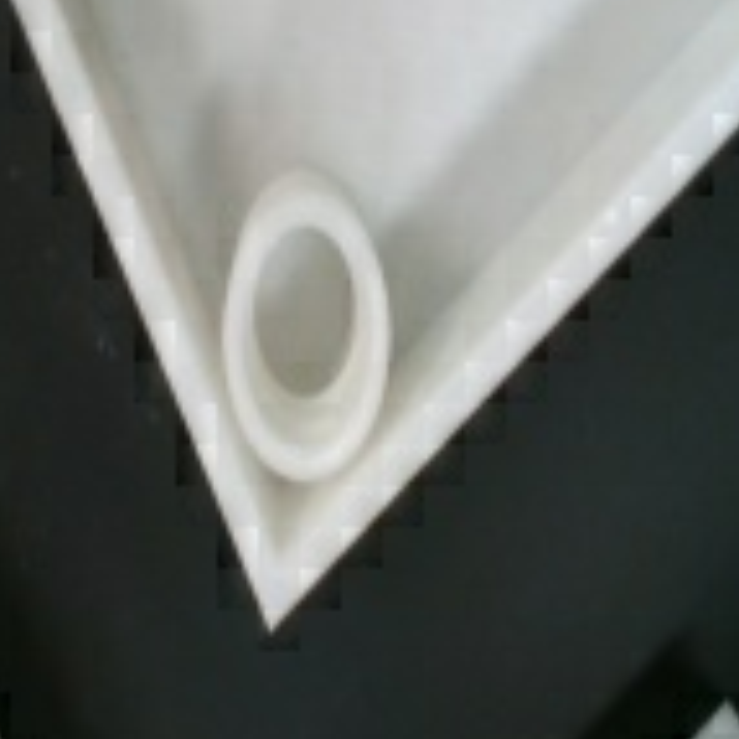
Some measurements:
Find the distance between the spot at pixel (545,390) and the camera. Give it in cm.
19.5 centimeters
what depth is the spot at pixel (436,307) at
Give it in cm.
19.0 centimeters
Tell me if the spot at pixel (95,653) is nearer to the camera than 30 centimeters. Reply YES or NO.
YES
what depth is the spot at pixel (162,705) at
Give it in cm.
19.6 centimeters
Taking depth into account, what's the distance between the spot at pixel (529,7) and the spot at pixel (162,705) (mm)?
125 millimeters
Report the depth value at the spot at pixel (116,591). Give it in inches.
7.5 inches
